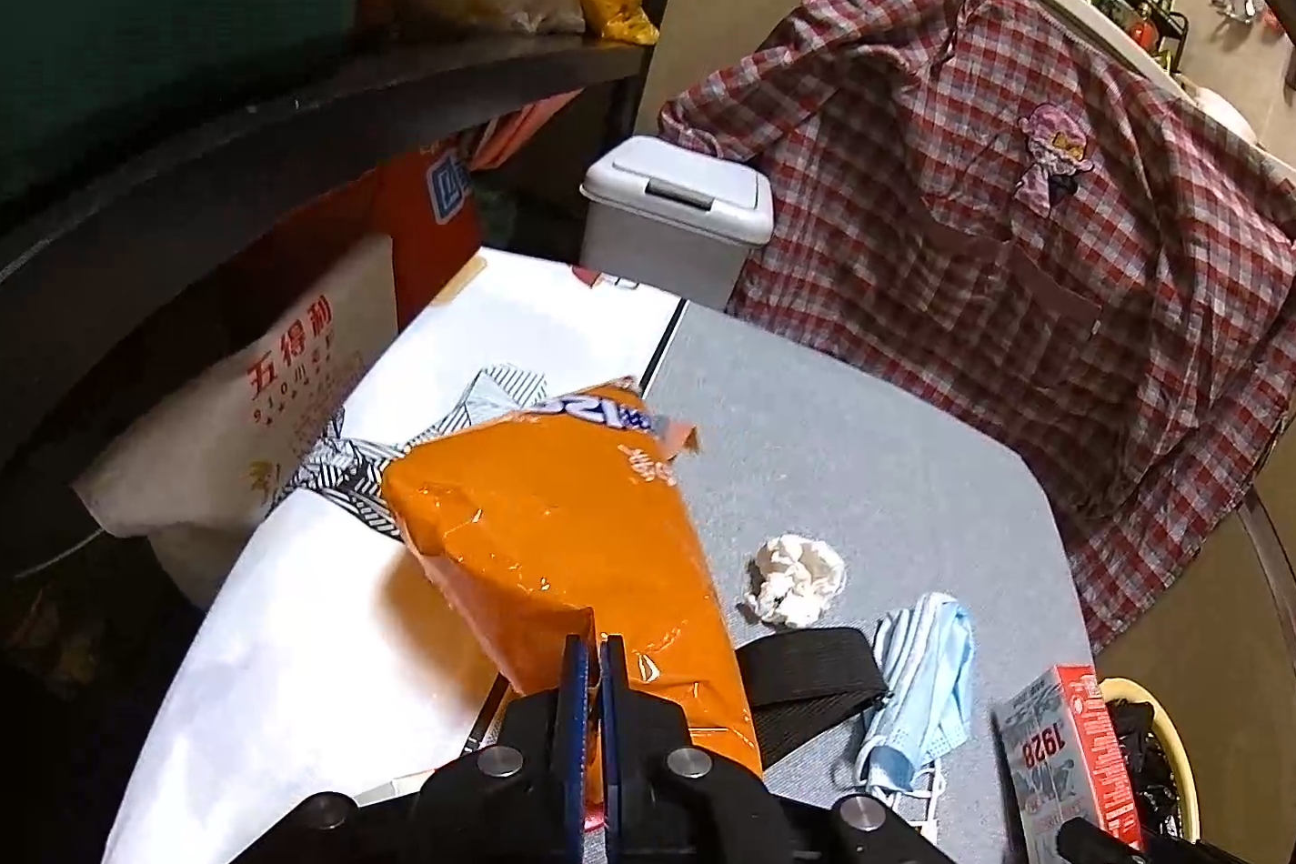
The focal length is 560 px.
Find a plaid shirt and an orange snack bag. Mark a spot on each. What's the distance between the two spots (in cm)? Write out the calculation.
Plaid shirt: pixel (1027, 236), depth ≈ 48.8 cm
Orange snack bag: pixel (547, 520), depth ≈ 15.6 cm
Difference in the image plane ≈ 66.1 cm
Depth difference = 48.8 - 15.6 = 33.2 cm
Straight-line distance = sqrt(difference in the image plane^2 + depth difference^2) = sqrt(66.1^2 + 33.2^2) = 74.0 cm
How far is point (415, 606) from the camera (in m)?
0.203
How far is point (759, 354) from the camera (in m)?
0.364
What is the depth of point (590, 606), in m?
0.136
